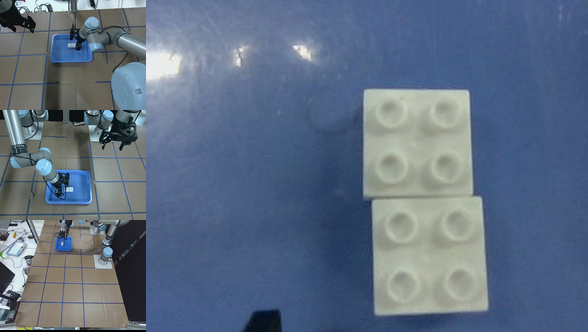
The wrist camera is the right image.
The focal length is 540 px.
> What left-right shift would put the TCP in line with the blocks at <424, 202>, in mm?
6 millimetres to the left
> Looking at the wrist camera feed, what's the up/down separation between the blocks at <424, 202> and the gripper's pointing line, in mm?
37 millimetres up
